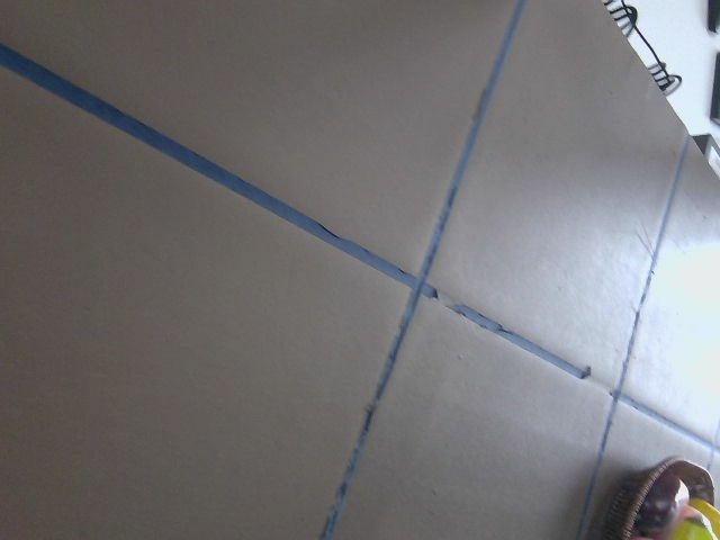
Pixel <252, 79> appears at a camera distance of 339 mm.
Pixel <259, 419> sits 356 mm from the camera.
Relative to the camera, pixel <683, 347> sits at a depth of 787 mm.
